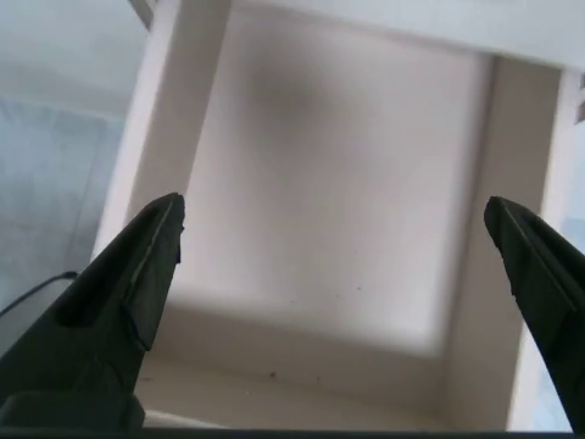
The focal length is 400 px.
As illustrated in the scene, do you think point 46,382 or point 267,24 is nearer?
point 46,382

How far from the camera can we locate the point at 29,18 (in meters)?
0.40

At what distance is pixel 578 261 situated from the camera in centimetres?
8.8

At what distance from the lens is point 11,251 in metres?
0.85

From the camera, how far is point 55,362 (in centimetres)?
6.8

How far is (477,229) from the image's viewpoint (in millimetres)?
426

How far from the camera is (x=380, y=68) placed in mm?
469

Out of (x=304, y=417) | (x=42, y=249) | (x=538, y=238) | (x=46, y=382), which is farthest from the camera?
(x=42, y=249)

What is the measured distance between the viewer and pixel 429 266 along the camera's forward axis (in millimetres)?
447

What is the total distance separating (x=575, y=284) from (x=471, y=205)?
0.39 m

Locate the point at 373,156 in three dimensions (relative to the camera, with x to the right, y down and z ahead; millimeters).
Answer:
(94, -73, 459)

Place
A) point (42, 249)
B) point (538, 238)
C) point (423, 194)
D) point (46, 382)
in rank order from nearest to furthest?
1. point (46, 382)
2. point (538, 238)
3. point (423, 194)
4. point (42, 249)

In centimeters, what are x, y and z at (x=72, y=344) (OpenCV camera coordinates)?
(-3.9, 2.2, 7.1)

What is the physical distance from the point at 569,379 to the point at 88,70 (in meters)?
0.58

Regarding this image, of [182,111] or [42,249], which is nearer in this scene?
[182,111]

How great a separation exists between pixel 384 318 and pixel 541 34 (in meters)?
0.30

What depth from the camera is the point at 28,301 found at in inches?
22.76

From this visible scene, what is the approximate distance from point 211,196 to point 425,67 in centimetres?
29.5

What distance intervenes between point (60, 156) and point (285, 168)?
0.63 meters

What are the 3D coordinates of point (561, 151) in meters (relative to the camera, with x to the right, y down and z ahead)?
(0.222, -0.056, 0.318)

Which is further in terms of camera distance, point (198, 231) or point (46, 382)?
point (198, 231)

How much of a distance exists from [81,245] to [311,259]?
617mm

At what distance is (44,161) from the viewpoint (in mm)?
858
